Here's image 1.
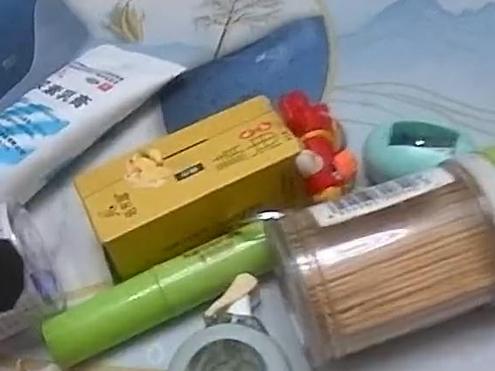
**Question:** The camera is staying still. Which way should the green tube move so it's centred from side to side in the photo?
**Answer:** right

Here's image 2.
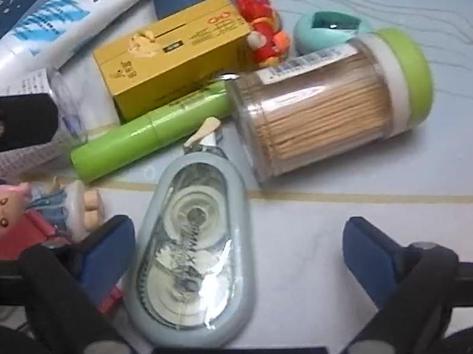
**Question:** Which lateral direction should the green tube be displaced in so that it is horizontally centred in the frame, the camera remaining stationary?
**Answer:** right

